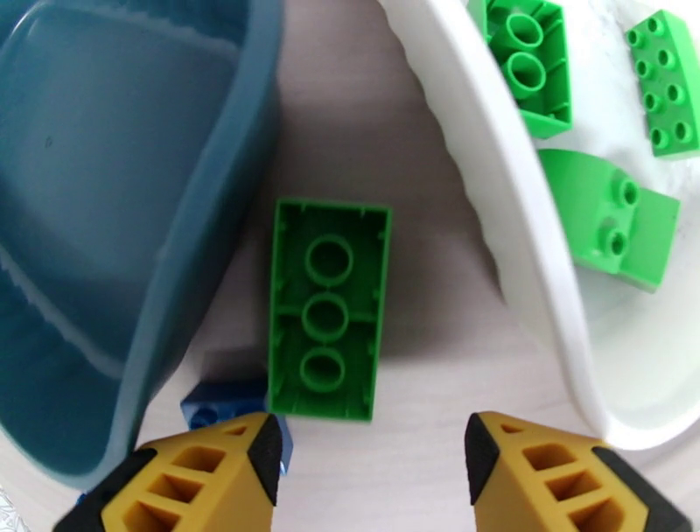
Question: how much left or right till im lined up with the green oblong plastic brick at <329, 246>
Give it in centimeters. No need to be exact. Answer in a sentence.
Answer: Compared with the fingertips, the green oblong plastic brick at <329, 246> sits off to the side by 1cm left.

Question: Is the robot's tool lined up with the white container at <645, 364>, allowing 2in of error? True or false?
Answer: False.

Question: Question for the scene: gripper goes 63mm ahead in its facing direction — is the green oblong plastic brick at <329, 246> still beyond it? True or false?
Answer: False.

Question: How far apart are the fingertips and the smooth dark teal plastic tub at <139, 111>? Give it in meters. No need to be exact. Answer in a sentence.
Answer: The smooth dark teal plastic tub at <139, 111> sits 0.13m from the gripper's fingertips.

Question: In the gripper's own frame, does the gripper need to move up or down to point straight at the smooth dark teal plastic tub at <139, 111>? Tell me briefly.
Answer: Move the gripper up.

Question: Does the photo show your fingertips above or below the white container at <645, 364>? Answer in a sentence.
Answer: The fingertips appear below the white container at <645, 364> in the photo.

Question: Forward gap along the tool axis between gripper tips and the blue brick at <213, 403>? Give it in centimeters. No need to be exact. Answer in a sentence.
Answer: Projected onto the approach axis, the distance from the fingertips to the blue brick at <213, 403> comes to 1cm.

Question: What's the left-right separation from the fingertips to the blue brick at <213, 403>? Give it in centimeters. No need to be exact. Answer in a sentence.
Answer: Lining my fingers up with the blue brick at <213, 403> takes a sideways move of 5cm left.

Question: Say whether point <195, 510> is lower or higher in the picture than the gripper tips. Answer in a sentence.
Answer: In the picture, point <195, 510> appears lower than the gripper tips.

